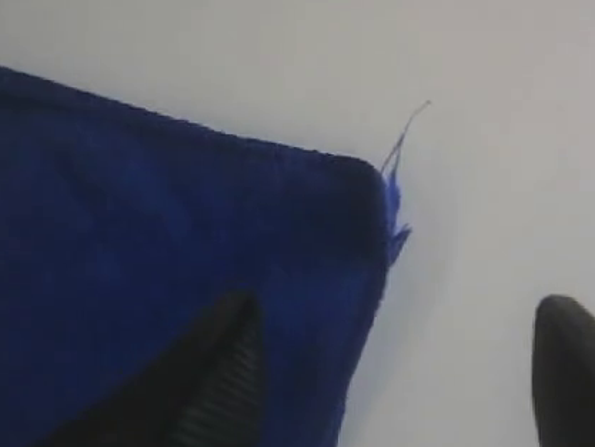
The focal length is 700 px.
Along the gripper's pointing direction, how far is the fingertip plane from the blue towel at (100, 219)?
99 mm
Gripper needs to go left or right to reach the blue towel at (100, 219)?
Left
